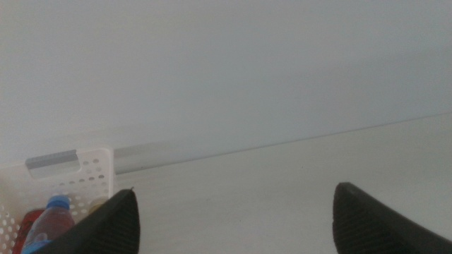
Align with the bottle seen at (54,222): left or right?
a: left
b: right
a
Please estimate how far the bottle seen at (54,222) lies ahead of the gripper tips along its pointing axis.
a: 170 mm
b: 740 mm
c: 453 mm
d: 277 mm
d
